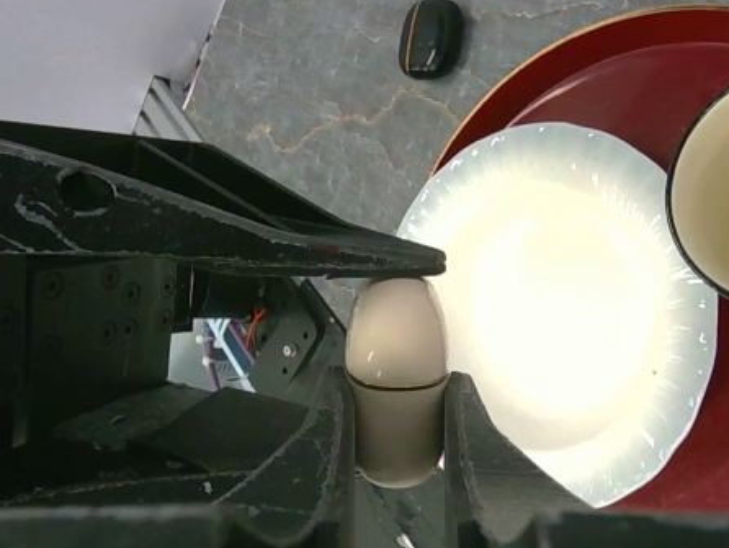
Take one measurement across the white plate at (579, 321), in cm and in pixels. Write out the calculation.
Physical size ≈ 19.7 cm
Edge pixels: (499, 132), (645, 481)
Size in pixels = √((645 − 499)² + (481 − 132)²) = 378 px
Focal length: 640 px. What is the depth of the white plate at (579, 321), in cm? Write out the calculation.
Depth = focal length × physical size / size in pixels = 640 × 19.7 / 378 = 33.4 cm
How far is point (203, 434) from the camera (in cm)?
15.7
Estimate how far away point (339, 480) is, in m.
0.087
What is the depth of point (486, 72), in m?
0.419
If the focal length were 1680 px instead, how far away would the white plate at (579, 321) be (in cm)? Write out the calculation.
Depth = focal length × physical size / size in pixels = 1680 × 19.7 / 378 = 87.6 cm
